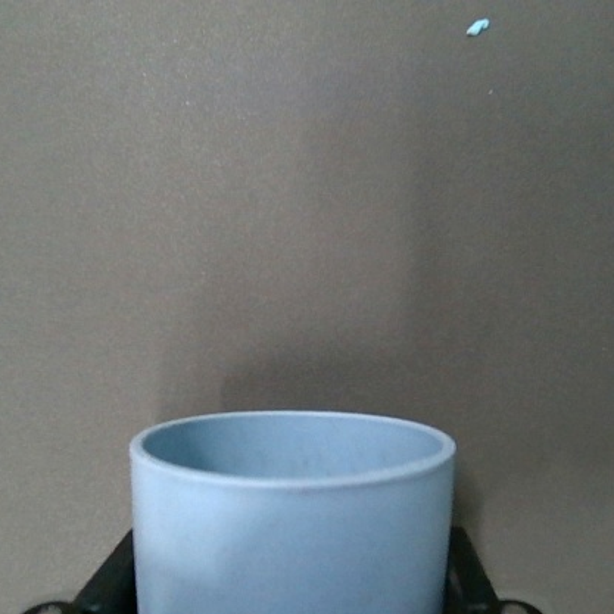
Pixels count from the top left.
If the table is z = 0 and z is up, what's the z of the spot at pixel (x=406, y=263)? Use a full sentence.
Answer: Measured up from the table, the spot at pixel (x=406, y=263) is at 0 mm.
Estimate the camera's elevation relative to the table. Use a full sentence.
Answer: The camera is 178 mm above the table.
